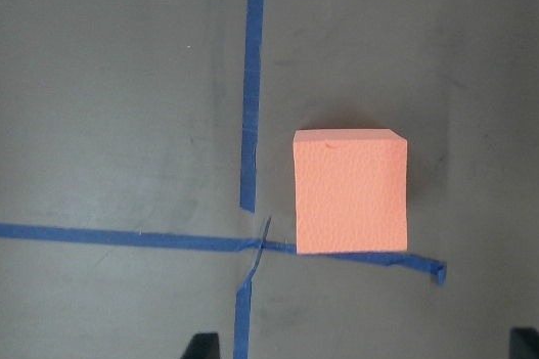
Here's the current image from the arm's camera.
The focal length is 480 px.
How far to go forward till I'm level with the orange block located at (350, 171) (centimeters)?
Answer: 8.9
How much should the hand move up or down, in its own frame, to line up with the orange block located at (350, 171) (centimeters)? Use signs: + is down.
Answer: -4.8
